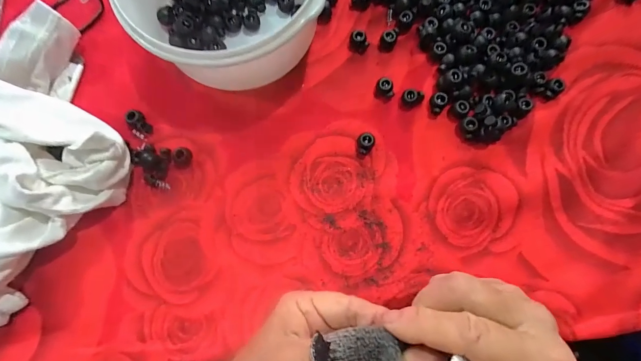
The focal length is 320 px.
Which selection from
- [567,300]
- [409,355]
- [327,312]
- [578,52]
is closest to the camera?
[409,355]

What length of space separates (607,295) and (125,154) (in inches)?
15.85

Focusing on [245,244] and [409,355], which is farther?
[245,244]

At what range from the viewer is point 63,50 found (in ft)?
0.928

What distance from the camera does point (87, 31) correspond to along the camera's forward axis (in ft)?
0.979

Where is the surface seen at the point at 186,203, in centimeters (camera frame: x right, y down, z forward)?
(-11.8, 2.0, 28.0)

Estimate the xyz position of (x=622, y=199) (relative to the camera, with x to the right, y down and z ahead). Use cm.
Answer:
(24.6, 1.6, 26.1)

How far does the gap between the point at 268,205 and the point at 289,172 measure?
34 millimetres

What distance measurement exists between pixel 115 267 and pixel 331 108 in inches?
9.01

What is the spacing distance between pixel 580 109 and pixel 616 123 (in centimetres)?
3.5

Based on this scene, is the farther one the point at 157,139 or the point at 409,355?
the point at 157,139

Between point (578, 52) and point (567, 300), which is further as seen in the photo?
point (578, 52)

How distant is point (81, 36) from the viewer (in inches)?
11.55

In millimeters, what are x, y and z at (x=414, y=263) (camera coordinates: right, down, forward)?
(78, 69, 264)

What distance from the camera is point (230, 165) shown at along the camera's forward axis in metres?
0.286

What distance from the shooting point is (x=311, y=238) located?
0.272m

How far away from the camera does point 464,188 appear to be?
0.891 ft

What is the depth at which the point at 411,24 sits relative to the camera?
0.988 feet

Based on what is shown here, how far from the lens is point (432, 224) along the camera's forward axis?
0.269 meters

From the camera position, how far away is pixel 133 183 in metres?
0.283

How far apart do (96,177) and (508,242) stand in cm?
33.6

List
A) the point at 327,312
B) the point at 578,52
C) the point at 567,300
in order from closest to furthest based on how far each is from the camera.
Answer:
the point at 327,312, the point at 567,300, the point at 578,52

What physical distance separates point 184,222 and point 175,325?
0.083 metres
